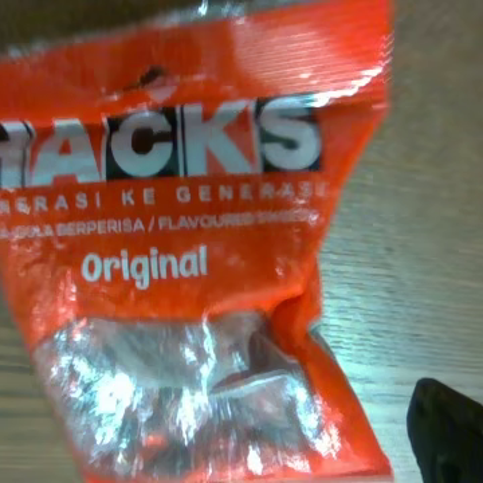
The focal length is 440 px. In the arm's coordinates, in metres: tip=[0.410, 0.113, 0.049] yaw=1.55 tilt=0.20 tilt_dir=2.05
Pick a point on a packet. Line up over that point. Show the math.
Packet: at (152, 145)
Spot straight below the gripper: (180, 336)
Error right in the image ≈ -0.006 m
Error up in the image ≈ 0.050 m
Image right, in the arm's axes = (cos(yaw), sin(yaw)) = (cos(1.55), sin(1.55)) = (0.021, 1.000)
Image up, in the arm's axes = (-sin(yaw), cos(yaw)) = (-1.000, 0.021)
Move = error right × image right + error up × image up = -0.006 × (0.021, 1.000) + 0.050 × (-1.000, 0.021) = (-0.050, -0.005) m
Target = tip + move = (0.410, 0.113) + (-0.050, -0.005) = (0.360, 0.108) m
Distance to move = √((-0.050)² + (-0.005)²) = 0.050 m
Lined up to begin with (within 0.02 m)? 0.050 ≥ 0.02, so no
